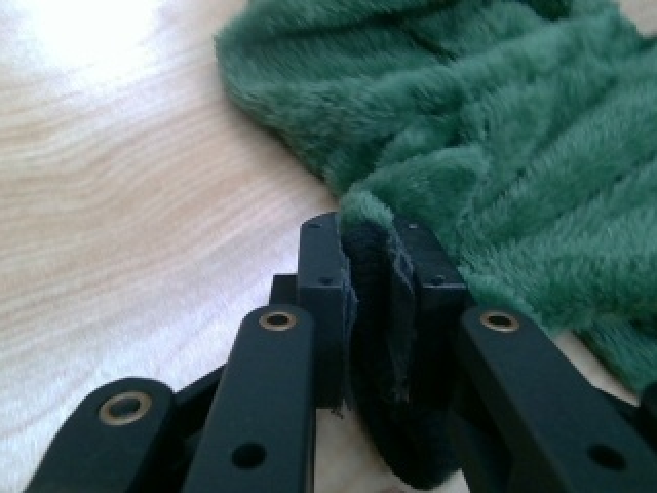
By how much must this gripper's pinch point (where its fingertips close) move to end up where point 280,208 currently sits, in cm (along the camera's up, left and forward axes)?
(1.8, 2.0, 0.7)

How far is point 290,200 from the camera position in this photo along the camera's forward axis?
4.81 inches

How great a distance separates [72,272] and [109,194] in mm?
22

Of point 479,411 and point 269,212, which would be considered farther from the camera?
point 269,212

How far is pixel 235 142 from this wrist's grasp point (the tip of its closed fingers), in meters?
0.052

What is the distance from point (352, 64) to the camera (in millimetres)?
122

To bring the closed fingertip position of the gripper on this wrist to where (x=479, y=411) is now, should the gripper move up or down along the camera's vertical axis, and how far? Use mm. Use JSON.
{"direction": "down", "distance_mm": 17}

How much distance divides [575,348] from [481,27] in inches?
4.13

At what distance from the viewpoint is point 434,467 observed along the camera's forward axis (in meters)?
0.081

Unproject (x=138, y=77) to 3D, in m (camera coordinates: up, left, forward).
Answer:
(0.050, 0.056, 0.130)

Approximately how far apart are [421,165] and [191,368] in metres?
0.067

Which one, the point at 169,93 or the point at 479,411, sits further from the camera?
the point at 169,93

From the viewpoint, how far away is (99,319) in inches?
3.85

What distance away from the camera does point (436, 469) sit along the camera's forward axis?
81 mm

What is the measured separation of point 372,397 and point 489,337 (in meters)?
0.028

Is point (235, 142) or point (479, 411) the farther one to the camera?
point (235, 142)

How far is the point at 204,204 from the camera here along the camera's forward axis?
0.382 feet

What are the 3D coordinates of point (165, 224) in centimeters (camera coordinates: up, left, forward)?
(0.5, 4.1, 11.1)

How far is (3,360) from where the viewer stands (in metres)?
0.090

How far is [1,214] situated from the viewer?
0.103m

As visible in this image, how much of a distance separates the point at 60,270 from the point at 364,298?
70 mm

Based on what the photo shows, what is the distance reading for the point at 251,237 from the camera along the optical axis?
115 mm

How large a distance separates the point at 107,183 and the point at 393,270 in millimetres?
77

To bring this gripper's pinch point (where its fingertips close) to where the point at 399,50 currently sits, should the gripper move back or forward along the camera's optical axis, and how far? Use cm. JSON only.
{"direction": "forward", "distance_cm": 2.2}

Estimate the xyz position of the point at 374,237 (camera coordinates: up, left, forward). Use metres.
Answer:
(0.002, -0.009, 0.089)

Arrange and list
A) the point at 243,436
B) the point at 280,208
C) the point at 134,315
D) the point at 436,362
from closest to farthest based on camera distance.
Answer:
the point at 243,436 < the point at 436,362 < the point at 134,315 < the point at 280,208

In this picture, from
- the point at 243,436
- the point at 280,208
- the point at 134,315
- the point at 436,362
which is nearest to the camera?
the point at 243,436
